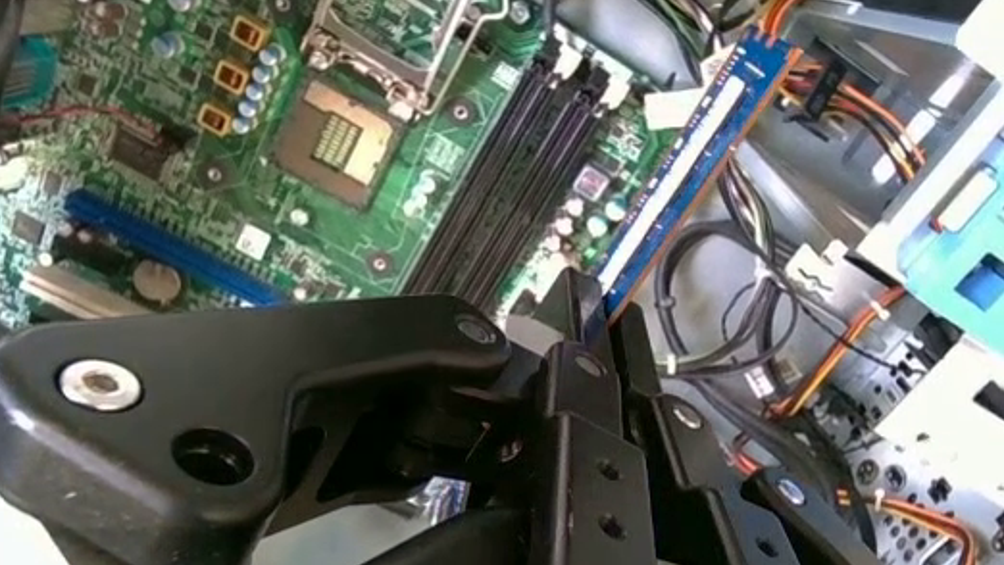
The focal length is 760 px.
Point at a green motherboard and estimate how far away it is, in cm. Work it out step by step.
Location: (187, 116)
Endpoints: (16, 110), (495, 121)
Apparent span = sqrt((495 - 16)**2 + (121 - 110)**2) = 479 px
Real span ~ 19.1 cm
Depth = focal length * real span / apparent span = 760 * 19.1 / 479 = 30.3 cm
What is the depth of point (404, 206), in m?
0.319
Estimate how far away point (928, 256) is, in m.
0.173
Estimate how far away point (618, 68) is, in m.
0.289
